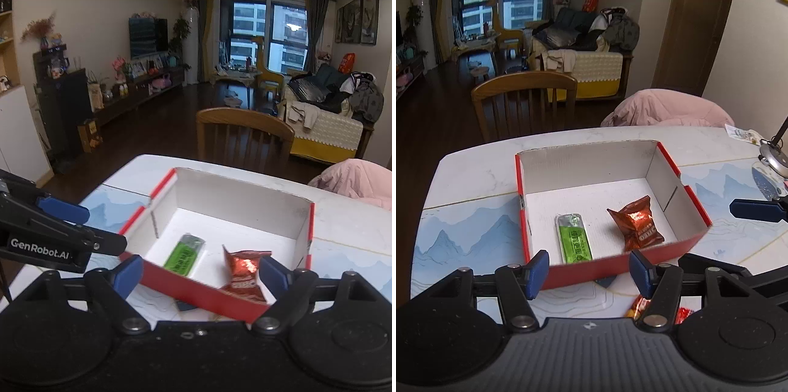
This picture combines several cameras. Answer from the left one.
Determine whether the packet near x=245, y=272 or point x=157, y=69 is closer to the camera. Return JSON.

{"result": "packet near x=245, y=272"}

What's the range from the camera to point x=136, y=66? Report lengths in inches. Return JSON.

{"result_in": 123.6}

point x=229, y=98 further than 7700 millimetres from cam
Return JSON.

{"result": false}

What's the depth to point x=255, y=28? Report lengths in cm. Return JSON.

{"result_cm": 370.7}

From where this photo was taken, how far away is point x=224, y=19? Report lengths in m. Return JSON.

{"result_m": 3.742}

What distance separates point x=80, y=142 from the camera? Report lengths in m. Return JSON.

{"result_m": 2.207}

